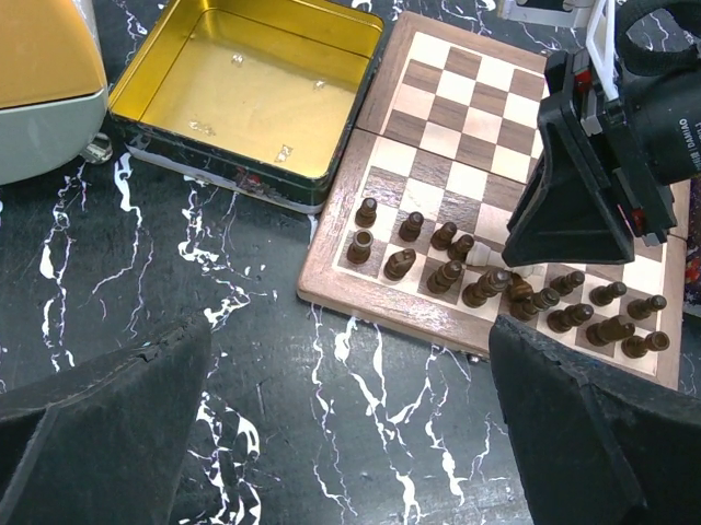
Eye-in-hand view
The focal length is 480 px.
Input: depth check: the surface at (645, 435) vs the surface at (209, 188), which is farther
Output: the surface at (209, 188)
Input: For my depth test, please say which of the surface at (411, 124) and the surface at (362, 232) is the farther object.
Output: the surface at (411, 124)
Input: Please verify whether the lens is less than 18cm from the surface at (256, 340). (yes/no)
Output: no
Input: From this vantage point, how far off is the surface at (161, 43) (cm)?
Output: approximately 38.8cm
Input: Estimate the camera's range to the surface at (176, 161). Give it in cm.
Output: approximately 36.9cm
